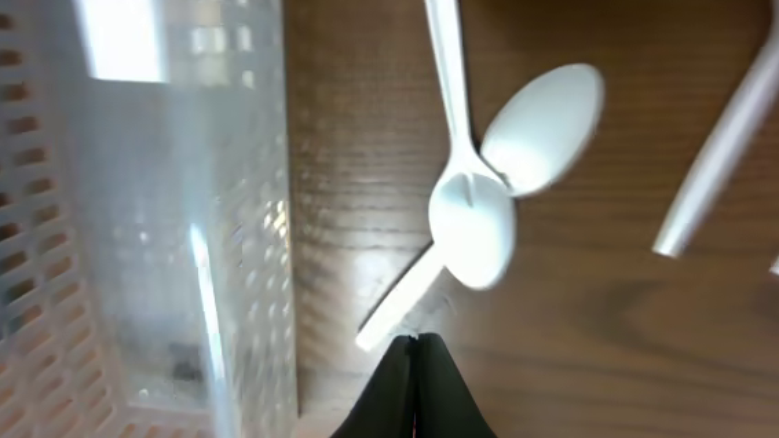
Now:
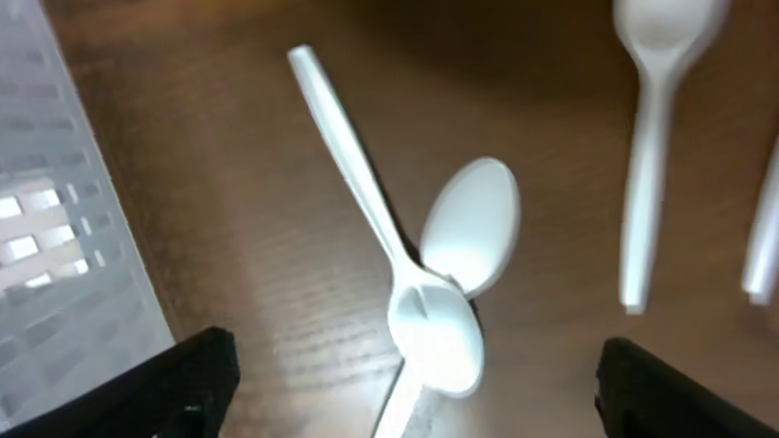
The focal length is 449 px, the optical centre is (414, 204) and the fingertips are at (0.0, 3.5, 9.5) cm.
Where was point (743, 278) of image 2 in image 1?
[777, 260]
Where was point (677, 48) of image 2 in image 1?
out of view
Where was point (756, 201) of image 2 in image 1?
out of view
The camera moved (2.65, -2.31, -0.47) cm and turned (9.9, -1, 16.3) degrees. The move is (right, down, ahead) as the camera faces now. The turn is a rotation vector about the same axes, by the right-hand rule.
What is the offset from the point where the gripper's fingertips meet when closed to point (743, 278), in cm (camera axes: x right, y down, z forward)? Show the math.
In image 1: (777, 260)
Lens distortion: small
With the camera's turn undone = (777, 260) rotated by (-9.9, 1, -16.3) degrees = (809, 231)
Parallax in x = 809 - 743 = 66 px
Pixels from centre = 809 - 414 = 395 px
Depth = (focal length * move right - pixels from centre * move ahead) / parallax = (449 * 2.65 - 395 * (-0.47)) / 66 = (1189.85 - (-185.65)) / 66 = 1375.5 / 66 = 20.8 cm
Right of the camera ≈ 15.5 cm
Down from the camera ≈ 3.5 cm
From the fingertips = (right, down, depth) - fingertips = (15.5, 3.5, 20.8) - (0.0, 3.5, 9.5) = (15.5, 0.0, 11.3) cm
Would the fingertips close on that exact spot? no
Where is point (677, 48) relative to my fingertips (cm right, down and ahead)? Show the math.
In image 1: out of view, so can't triangulate
Estimated depth ≈ 17.4 cm
Right of the camera = (x - centre x) * depth / focal length = (677 - 414) * 17.4 / 449 = 10.2 cm
Down from the camera = (y - centre y) * depth / focal length = (48 - 204) * 17.4 / 449 = -6.0 cm
From the fingertips = (right, down, depth) - fingertips = (10.2, -6.0, 17.4) - (0.0, 3.5, 9.5) = (10.2, -9.5, 7.9) cm
Would the fingertips close on that exact spot? no
